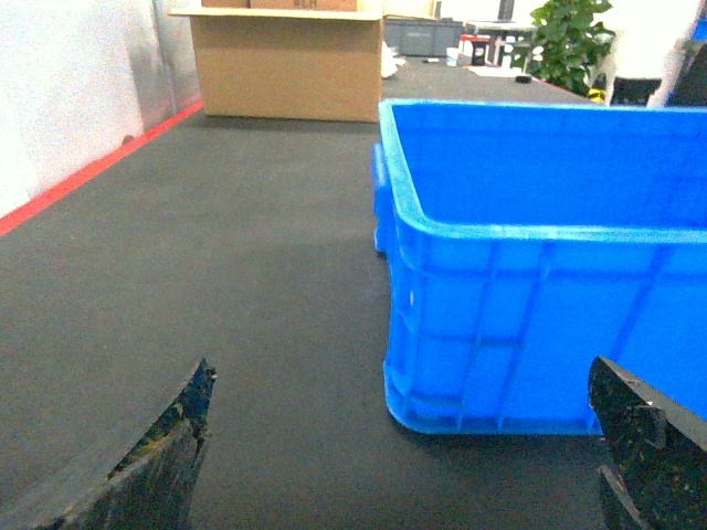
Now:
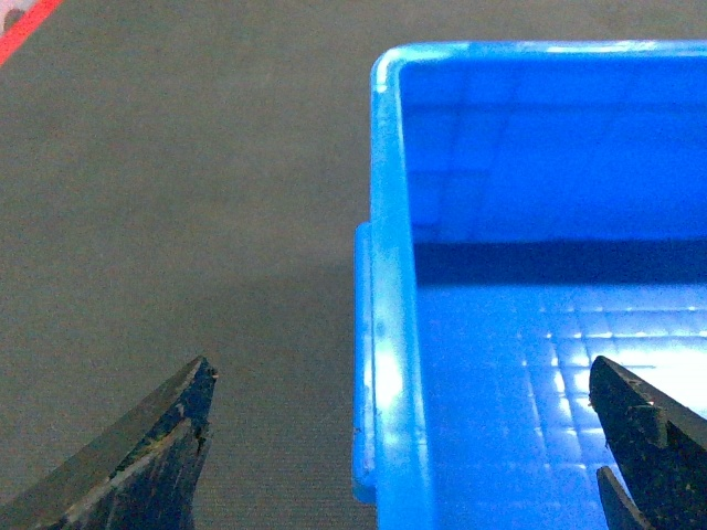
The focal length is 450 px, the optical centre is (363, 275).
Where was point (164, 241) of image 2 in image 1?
[239, 228]
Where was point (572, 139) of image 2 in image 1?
[482, 150]
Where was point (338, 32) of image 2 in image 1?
[348, 150]
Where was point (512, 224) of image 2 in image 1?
[459, 212]
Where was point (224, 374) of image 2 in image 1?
[282, 276]
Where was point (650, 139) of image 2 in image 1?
[523, 151]
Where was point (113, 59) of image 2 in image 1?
[198, 156]
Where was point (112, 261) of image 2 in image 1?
[205, 234]
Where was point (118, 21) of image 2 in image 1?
[200, 141]
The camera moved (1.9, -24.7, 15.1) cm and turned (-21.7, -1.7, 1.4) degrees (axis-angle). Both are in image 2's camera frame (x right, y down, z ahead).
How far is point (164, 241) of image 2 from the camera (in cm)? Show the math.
Same point in image 1: (239, 228)
Lens distortion: small
With the camera's turn undone = (239, 228) rotated by (21.7, 1.7, -1.4) degrees = (236, 44)
Parallax in y = 44 - 241 = -197 px
Pixels from centre = 44 - 275 = -231 px
Depth = (focal length · move down - pixels from centre · move ahead) / parallax = (450 · (-24.7) - (-231) · 15.1) / (-197) = (-11115 - (-3488.1)) / (-197) = -7626.9 / (-197) = 38.7 cm
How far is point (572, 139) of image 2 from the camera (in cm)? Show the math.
Same point in image 1: (482, 150)
Lens distortion: small
With the camera's turn undone = (482, 150) rotated by (21.7, 1.7, -1.4) degrees = (517, -73)
Parallax in y = -73 - 139 = -212 px
Pixels from centre = -73 - 275 = -348 px
Depth = (focal length · move down - pixels from centre · move ahead) / parallax = (450 · (-24.7) - (-348) · 15.1) / (-212) = (-11115 - (-5254.8)) / (-212) = -5860.2 / (-212) = 27.6 cm
